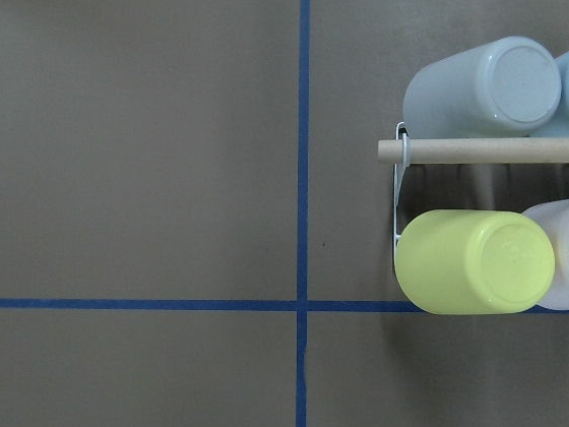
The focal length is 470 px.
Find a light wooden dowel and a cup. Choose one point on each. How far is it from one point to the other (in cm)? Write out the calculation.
Light wooden dowel: pixel (532, 149), depth ~ 24.9 cm
Cup: pixel (464, 261), depth ~ 26.1 cm
Difference in the image plane ~ 6.8 cm
Depth difference = 26.1 - 24.9 = 1.2 cm
Straight-line distance = sqrt(difference in the image plane**2 + depth difference**2) = sqrt(6.8**2 + 1.2**2) = 6.9 cm
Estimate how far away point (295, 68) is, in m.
0.460
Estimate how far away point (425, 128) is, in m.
0.323
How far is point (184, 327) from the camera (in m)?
0.453
